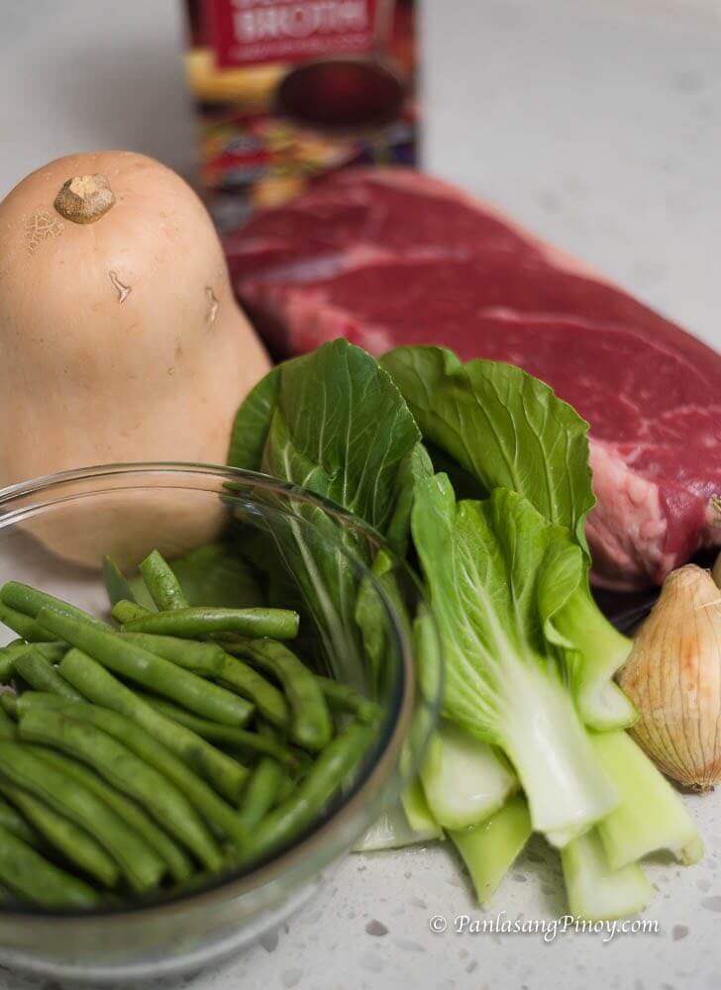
What distance separates pixel (x=185, y=217) from the camera?
A) 115.5 centimetres B) 61.5 centimetres
=> B) 61.5 centimetres
How much is the distance from the green bean @ (x=151, y=670) to the green leafy vegetable @ (x=533, y=468)?
A) 14.4 centimetres B) 21.3 centimetres
=> A) 14.4 centimetres
how far away is pixel (x=516, y=603) from the camera in this shot
A) 107.8 centimetres B) 31.4 centimetres C) 58.2 centimetres
=> C) 58.2 centimetres
Need depth of the green bean @ (x=151, y=670) from the camera.
A) 112.1 centimetres B) 54.5 centimetres
=> B) 54.5 centimetres
Estimate depth: the green leafy vegetable @ (x=533, y=468).
A) 106.1 centimetres B) 60.0 centimetres
=> B) 60.0 centimetres
Checking: how far is pixel (x=382, y=515) from pixel (x=516, y=603)?
A) 8.0 centimetres B) 5.3 centimetres
=> B) 5.3 centimetres
What is the distance between the camera and pixel (x=382, y=515)?
A) 18.3 centimetres B) 33.1 centimetres C) 59.8 centimetres D) 108.2 centimetres
=> C) 59.8 centimetres
From the camera, how far is pixel (x=14, y=461)?
A) 42.9 centimetres B) 63.8 centimetres
=> B) 63.8 centimetres
